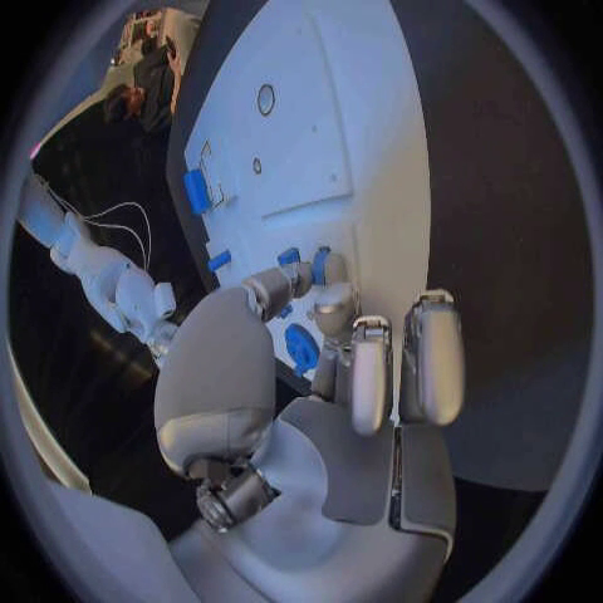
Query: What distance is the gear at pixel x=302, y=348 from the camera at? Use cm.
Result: About 22.6 centimetres
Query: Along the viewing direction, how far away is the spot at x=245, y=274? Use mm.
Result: About 257 millimetres
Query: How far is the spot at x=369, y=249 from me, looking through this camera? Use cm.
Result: About 11.8 centimetres
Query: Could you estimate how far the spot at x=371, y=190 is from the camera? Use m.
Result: About 0.098 metres
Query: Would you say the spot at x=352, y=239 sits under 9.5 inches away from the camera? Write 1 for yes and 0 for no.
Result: 1
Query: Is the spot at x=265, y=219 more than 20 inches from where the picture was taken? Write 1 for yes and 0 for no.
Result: 0
